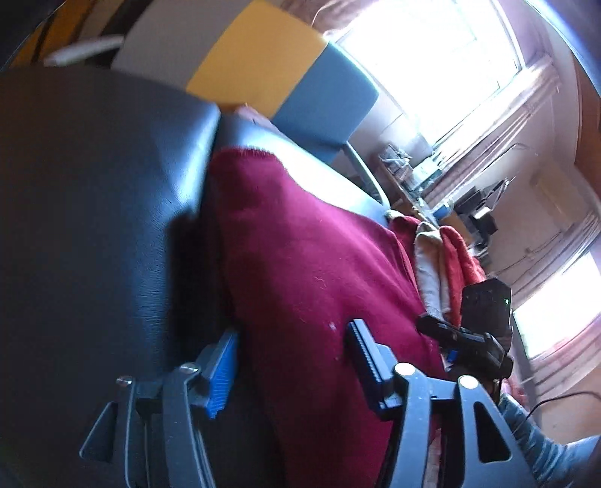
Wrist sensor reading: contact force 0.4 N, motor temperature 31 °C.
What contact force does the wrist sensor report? 0.4 N.
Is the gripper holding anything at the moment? It doesn't appear to be gripping anything, though its open jaws are right by the fabric.
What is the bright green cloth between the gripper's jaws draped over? The cloth is dark red or maroon, not green, and it's draped over a black padded surface.
Say the depth of the chair located at (x=263, y=75). Reply in plain English. The camera is 67.0 centimetres from the chair located at (x=263, y=75).
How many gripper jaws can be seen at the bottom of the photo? Two.
